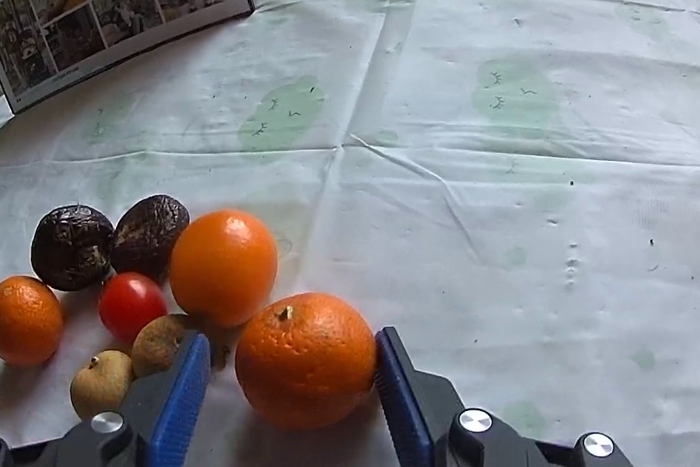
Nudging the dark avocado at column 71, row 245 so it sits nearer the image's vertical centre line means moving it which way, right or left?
right
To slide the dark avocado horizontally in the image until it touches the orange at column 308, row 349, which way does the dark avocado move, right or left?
right
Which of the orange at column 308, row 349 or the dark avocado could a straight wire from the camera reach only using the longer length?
the dark avocado
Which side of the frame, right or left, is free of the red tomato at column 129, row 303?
right
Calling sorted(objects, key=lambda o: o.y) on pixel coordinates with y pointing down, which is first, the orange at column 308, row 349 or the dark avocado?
the dark avocado
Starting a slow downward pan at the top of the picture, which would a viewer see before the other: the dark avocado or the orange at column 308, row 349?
the dark avocado
